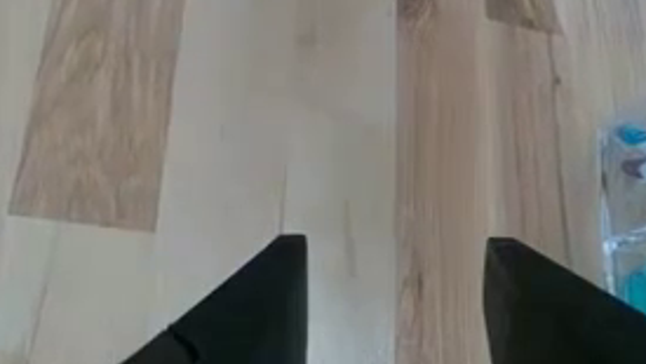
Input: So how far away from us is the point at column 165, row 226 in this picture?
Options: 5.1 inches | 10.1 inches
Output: 10.1 inches
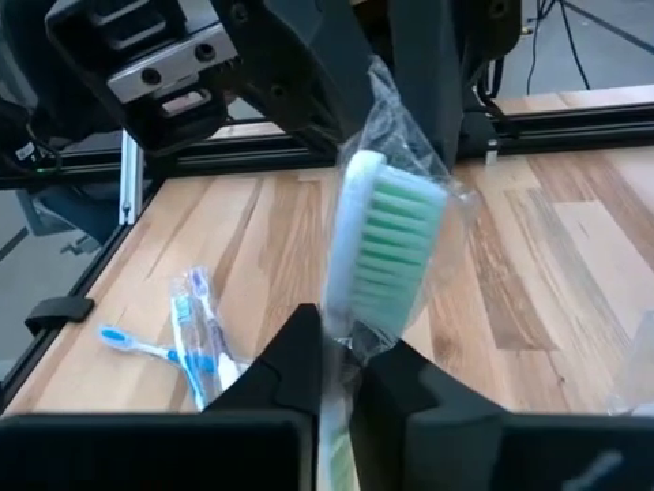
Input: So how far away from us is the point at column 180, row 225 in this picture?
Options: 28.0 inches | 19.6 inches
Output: 19.6 inches
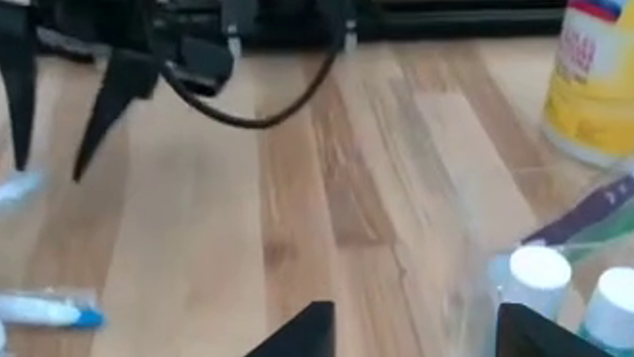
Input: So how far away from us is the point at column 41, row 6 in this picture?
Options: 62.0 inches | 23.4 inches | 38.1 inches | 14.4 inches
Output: 14.4 inches
